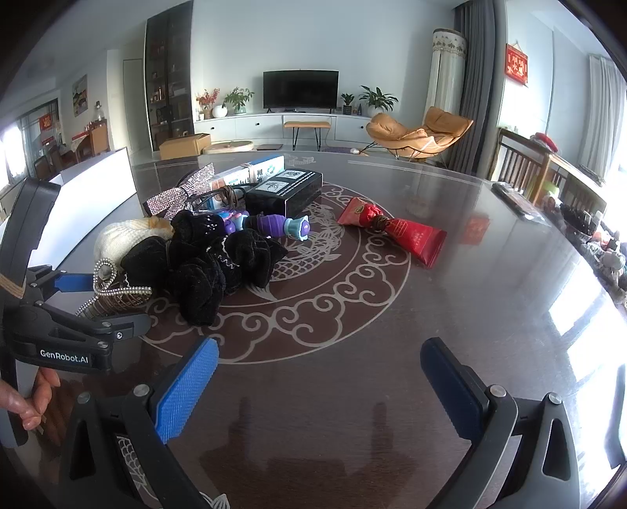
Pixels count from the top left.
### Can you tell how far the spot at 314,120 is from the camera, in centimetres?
Estimated at 229.9cm.

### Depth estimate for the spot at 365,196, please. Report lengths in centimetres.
It's about 33.1cm away.

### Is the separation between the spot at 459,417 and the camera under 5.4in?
yes

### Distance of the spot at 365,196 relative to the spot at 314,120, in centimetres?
Estimated: 249.8cm.

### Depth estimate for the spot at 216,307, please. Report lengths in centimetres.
Roughly 16.1cm from the viewpoint.

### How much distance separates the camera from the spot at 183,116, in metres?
It's about 2.292m away.

